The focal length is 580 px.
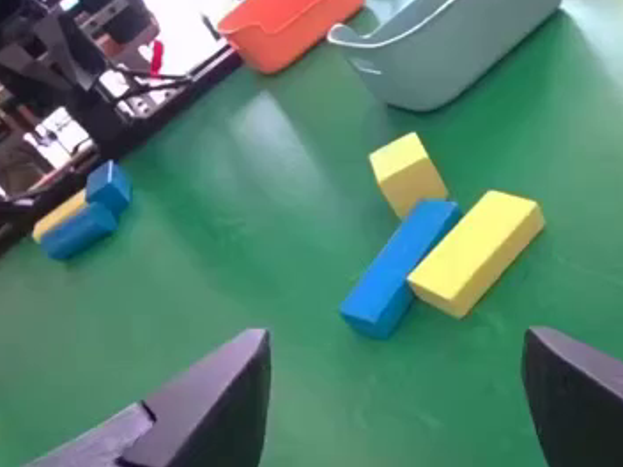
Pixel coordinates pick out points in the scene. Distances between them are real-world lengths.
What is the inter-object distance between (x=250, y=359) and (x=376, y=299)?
20.1 centimetres

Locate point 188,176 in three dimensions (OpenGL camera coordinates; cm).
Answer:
(-12.4, 5.8, -60.3)

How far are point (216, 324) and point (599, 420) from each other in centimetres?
33.7

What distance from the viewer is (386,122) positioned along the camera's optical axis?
460 mm

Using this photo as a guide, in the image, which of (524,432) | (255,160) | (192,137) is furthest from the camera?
(192,137)

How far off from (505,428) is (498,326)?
0.168 feet

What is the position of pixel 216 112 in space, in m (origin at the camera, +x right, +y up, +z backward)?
(-0.110, 0.143, -0.699)

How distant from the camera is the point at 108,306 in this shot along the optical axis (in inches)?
19.60

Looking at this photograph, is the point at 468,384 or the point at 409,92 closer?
the point at 468,384

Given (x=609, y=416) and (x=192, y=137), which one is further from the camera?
(x=192, y=137)

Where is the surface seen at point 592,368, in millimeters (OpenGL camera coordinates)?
(42, -20, -81)

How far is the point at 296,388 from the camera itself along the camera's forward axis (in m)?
0.307

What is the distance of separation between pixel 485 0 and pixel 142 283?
345 millimetres

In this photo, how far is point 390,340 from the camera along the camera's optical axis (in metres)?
0.288

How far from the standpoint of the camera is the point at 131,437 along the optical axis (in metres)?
0.066

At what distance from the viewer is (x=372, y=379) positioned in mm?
278

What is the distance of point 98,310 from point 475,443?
1.233 feet

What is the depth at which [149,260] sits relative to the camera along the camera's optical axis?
51.8 cm

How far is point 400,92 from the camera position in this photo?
0.420 m

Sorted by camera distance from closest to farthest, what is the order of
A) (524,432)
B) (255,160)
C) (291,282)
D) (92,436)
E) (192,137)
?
(92,436)
(524,432)
(291,282)
(255,160)
(192,137)

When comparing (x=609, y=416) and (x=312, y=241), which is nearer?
(x=609, y=416)

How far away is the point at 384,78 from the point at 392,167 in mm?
116

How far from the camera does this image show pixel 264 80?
688 millimetres
